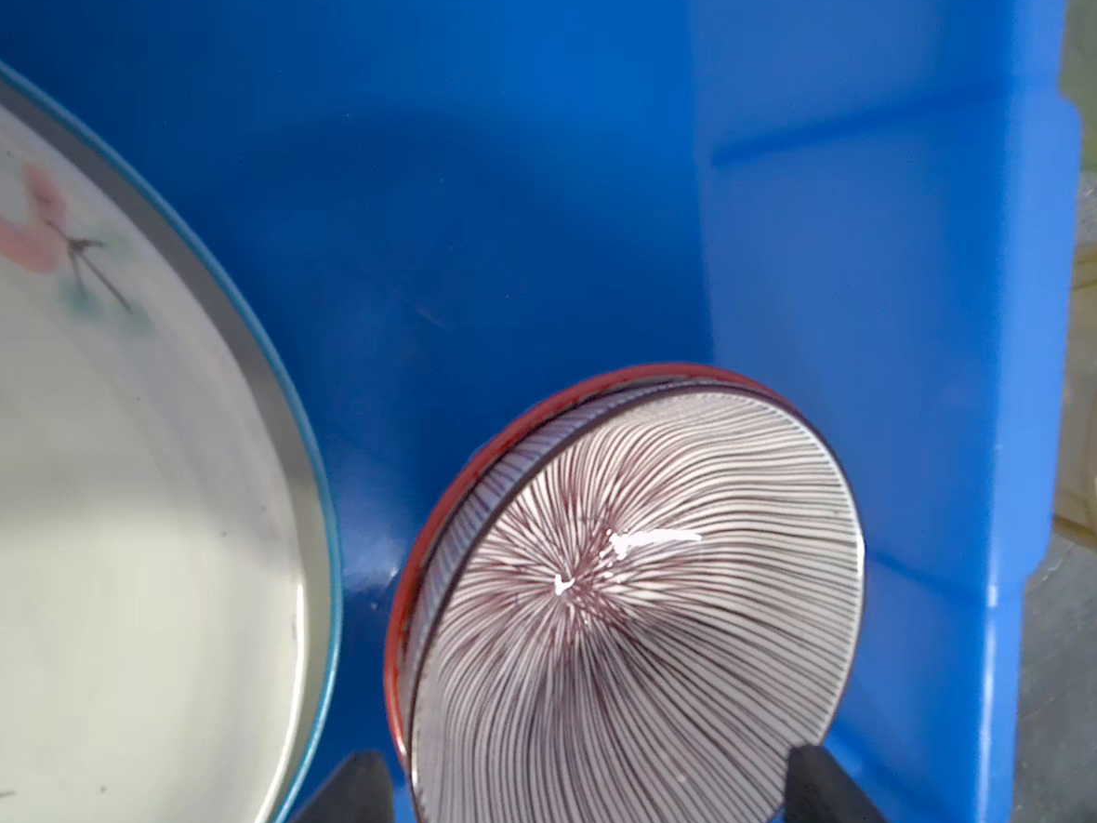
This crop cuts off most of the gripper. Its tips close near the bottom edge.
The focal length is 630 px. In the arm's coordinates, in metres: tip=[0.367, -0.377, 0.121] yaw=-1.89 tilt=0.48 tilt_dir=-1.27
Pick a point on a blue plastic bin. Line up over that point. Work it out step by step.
Blue plastic bin: at (542, 136)
Going straight down, the gripper lands at: (473, 618)
Gap right in the image ≈ 0.033 m
Gap up in the image ≈ 0.109 m
Image right, in the arm's axes = (cos(yaw), sin(yaw)) = (cos(-1.89), sin(-1.89)) = (-0.314, -0.949)
Image up, in the arm's axes = (-sin(yaw), cos(yaw)) = (0.949, -0.314)
Move = gap right × image right + gap up × image up = 0.033 × (-0.314, -0.949) + 0.109 × (0.949, -0.314) = (0.093, -0.066) m
Target = tip + move = (0.367, -0.377) + (0.093, -0.066) = (0.460, -0.443) m
Distance to move = √(0.093² + (-0.066)²) = 0.114 m
Lined up already (within 0.02 m)? 0.114 ≥ 0.02, so no
